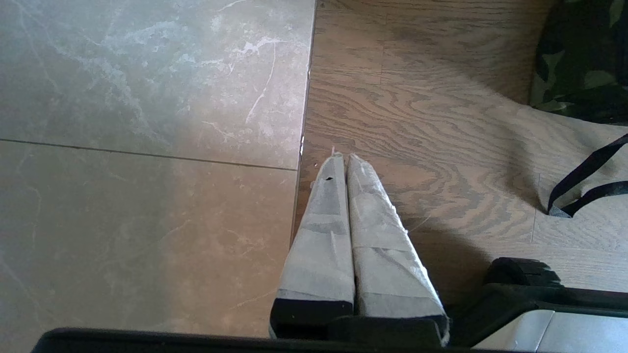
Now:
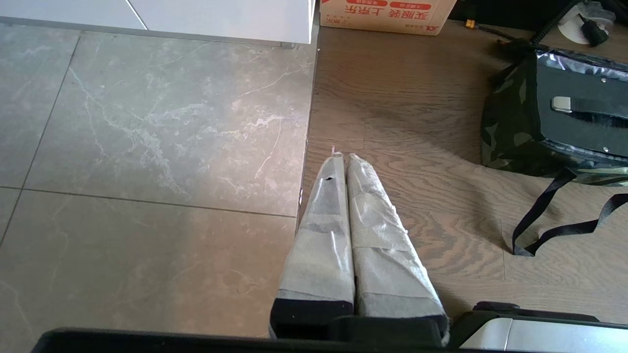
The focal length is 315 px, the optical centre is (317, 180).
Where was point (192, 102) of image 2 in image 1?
[159, 20]
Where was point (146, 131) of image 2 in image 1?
[107, 61]
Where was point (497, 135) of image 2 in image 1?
[560, 68]
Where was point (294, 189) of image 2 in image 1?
[294, 135]
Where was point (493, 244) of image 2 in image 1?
[526, 202]
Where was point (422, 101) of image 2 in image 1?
[462, 15]
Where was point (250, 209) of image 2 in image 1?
[242, 161]
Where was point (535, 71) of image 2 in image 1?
out of view
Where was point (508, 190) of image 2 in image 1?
[555, 138]
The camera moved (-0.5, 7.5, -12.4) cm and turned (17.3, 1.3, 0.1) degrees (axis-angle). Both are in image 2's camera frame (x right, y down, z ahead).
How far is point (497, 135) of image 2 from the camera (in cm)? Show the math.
Same point in image 1: (560, 68)
Lens distortion: small
Without the rotation = (560, 68) rotated by (-17.3, -1.3, -0.1) degrees = (535, 168)
Parallax in x = 535 - 497 = 38 px
Pixels from centre = 535 - 317 = 218 px
Depth = (focal length * move right - pixels from centre * move ahead) / parallax = (315 * (-0.5) - 218 * (-12.4)) / 38 = (-157.5 - (-2703.2)) / 38 = 2545.7 / 38 = 67.0 cm
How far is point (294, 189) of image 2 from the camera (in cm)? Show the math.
Same point in image 1: (294, 135)
Lens distortion: small
Without the rotation = (294, 135) rotated by (-17.3, -1.3, -0.1) degrees = (287, 231)
Parallax in y = 231 - 189 = 42 px
Pixels from centre = 231 - 180 = 51 px
Depth = (focal length * move down - pixels from centre * move ahead) / parallax = (315 * 7.5 - 51 * (-12.4)) / 42 = (2362.5 - (-632.4)) / 42 = 2994.9 / 42 = 71.3 cm
